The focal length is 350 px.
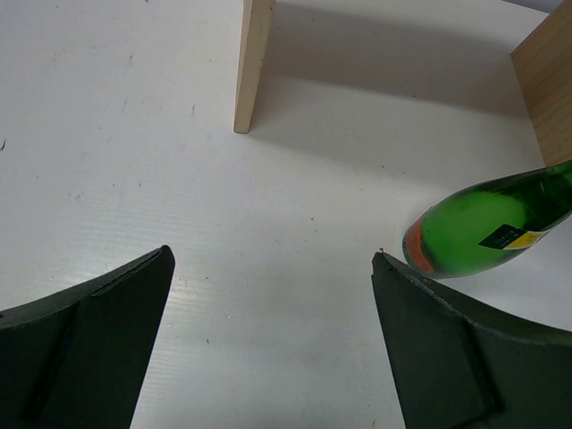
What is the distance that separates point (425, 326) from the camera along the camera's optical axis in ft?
0.31

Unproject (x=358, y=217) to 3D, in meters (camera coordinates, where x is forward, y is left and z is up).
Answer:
(0.348, -0.072, -0.003)

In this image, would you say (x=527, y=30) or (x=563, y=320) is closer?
(x=563, y=320)

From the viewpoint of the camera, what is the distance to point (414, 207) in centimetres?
36.6

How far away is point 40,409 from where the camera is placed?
0.238 feet

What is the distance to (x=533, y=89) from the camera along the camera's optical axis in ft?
1.50

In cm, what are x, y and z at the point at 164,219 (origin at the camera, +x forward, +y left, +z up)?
(30.5, 10.6, -0.4)

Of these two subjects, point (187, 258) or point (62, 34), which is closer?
point (187, 258)

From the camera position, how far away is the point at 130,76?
35.0cm

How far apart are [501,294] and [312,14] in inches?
15.32

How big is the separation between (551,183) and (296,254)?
195 millimetres

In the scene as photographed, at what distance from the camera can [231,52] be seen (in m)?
0.39

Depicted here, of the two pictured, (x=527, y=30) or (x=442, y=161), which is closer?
(x=442, y=161)

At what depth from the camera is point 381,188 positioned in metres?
0.37

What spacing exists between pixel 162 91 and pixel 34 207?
0.16 m

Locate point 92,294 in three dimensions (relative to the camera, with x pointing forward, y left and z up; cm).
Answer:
(9.2, 5.1, -2.1)

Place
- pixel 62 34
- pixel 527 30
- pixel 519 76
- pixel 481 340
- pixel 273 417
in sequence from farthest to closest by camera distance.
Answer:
pixel 527 30
pixel 519 76
pixel 62 34
pixel 273 417
pixel 481 340

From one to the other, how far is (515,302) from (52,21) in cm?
54.9

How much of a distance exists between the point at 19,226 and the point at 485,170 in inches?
18.41

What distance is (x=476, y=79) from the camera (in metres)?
0.46

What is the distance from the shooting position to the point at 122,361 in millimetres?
105

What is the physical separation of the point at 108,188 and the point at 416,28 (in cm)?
43.7

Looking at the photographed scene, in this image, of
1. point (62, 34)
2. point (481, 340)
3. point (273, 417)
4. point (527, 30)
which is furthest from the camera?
point (527, 30)
